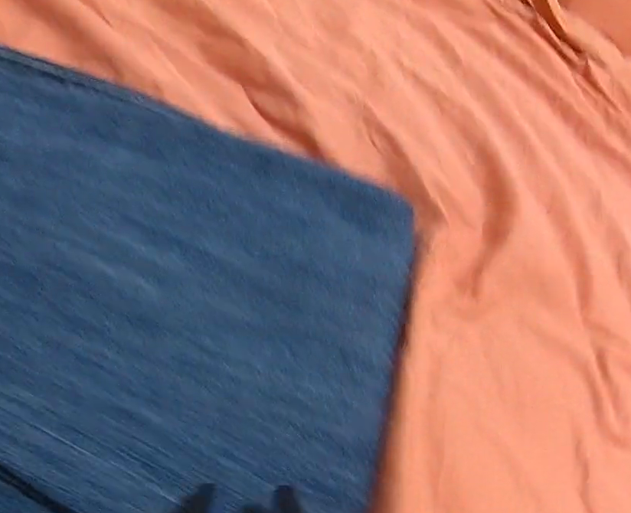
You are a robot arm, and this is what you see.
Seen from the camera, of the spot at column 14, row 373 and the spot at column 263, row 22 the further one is the spot at column 263, row 22.
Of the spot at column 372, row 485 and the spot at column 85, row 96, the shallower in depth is the spot at column 372, row 485.
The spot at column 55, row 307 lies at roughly 17.1 centimeters from the camera.
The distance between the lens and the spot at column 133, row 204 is 21.3 centimeters.
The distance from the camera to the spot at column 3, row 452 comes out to 13.4 centimeters.
